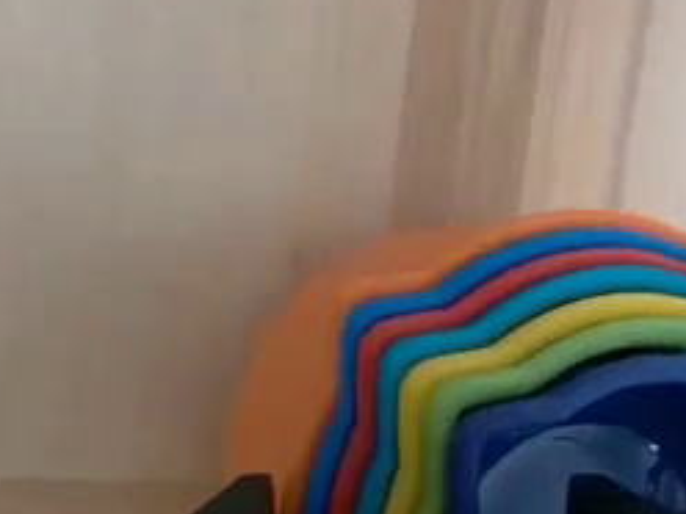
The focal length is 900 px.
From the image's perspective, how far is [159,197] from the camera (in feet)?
0.501

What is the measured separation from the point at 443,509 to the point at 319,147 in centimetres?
8.4

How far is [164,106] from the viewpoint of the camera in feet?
0.500

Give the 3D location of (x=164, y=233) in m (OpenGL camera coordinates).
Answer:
(-0.030, 0.004, -0.153)

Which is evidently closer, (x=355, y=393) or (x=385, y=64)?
(x=355, y=393)

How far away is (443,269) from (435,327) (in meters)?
0.011

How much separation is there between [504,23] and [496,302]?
0.086 metres

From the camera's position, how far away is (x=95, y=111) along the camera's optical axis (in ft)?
0.486

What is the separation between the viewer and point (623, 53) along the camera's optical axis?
18.6 centimetres

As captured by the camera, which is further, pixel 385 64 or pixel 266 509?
pixel 385 64

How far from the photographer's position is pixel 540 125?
7.08 inches

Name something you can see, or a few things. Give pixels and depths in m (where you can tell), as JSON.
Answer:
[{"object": "orange wall", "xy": [297, 391]}, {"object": "nested cups", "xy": [396, 449], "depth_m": 0.096}]

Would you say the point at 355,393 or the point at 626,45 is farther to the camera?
the point at 626,45

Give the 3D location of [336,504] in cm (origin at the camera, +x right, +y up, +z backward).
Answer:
(-0.1, -2.8, -10.0)

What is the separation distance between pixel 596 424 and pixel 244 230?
0.072 metres

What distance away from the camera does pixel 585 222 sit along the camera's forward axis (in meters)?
0.119

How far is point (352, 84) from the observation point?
0.165 m

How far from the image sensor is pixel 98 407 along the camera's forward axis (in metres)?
0.150
